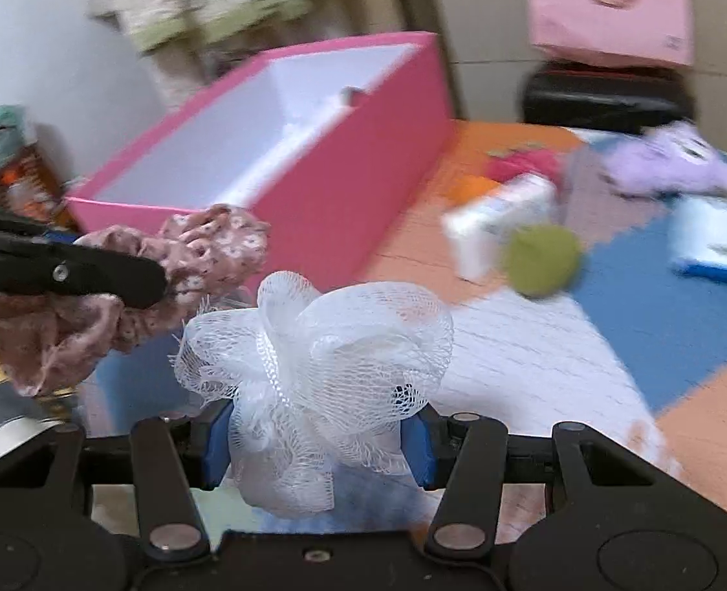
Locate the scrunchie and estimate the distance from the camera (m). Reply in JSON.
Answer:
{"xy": [169, 261], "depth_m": 0.178}

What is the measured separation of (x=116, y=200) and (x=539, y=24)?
79.5 centimetres

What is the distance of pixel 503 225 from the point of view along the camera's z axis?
0.940ft

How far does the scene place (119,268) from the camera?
14.8 centimetres

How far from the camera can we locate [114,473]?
8.4cm

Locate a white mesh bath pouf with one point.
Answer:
(317, 358)

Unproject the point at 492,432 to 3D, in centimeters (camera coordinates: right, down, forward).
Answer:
(2.7, 2.8, 9.5)

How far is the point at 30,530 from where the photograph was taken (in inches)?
1.87

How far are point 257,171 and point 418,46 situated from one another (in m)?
0.220

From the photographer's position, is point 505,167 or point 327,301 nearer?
point 327,301

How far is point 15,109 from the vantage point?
996mm

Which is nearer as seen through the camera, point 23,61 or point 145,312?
point 145,312

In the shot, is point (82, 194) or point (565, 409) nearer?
point (565, 409)

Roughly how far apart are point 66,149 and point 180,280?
1.427 meters

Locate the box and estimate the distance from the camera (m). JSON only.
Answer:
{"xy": [357, 177], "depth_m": 0.317}

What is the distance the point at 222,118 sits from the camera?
0.449m

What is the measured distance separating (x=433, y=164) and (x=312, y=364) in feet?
1.109

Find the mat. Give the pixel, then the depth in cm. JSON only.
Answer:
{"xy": [679, 319], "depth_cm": 23.2}

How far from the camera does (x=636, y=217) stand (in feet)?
0.981

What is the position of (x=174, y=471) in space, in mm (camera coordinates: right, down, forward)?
(-32, 31, 75)

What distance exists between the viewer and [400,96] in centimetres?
35.0
